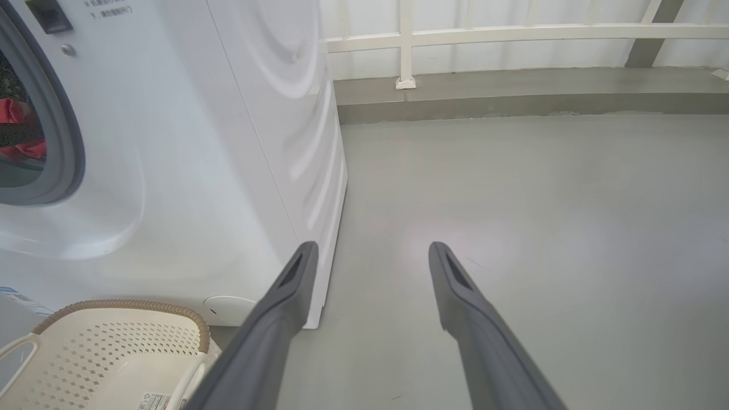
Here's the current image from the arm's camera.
**Pick the farther one: the spot at column 511, row 98 or the spot at column 189, row 316.**
the spot at column 511, row 98

**In this picture, how far from the camera is the spot at column 600, row 122?**
83.5 cm

**Checking: how far is the spot at column 95, row 379 from my camera right now?**
41.8 cm

